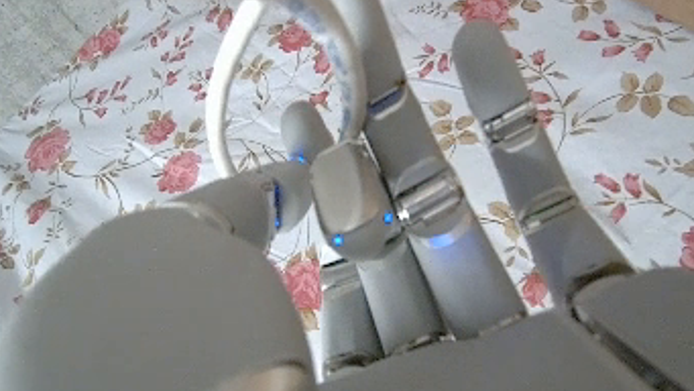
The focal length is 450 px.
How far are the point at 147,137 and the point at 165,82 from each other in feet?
0.307

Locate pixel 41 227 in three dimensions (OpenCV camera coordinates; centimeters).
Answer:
(-41.7, 4.1, 59.7)

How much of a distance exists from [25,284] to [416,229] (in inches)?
25.01

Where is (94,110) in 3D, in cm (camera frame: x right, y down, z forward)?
(-39.5, -11.9, 69.7)

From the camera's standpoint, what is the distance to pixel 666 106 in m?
0.438

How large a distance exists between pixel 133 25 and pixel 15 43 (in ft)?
0.856

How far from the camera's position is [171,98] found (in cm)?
65.4

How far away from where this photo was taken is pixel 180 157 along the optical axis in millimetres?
590

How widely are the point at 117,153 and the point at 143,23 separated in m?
0.247

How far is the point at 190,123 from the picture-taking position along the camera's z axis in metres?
0.617

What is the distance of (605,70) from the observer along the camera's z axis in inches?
18.62

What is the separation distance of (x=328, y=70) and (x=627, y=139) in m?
0.334

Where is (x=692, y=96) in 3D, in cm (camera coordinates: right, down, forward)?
(31.4, -8.1, 43.6)

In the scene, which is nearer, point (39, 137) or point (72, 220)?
point (72, 220)

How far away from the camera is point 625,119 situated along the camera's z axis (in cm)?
44.2

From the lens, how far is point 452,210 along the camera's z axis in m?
0.114

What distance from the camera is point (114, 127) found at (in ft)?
2.172

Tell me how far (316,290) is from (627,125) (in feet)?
1.066

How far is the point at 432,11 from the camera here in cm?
58.0
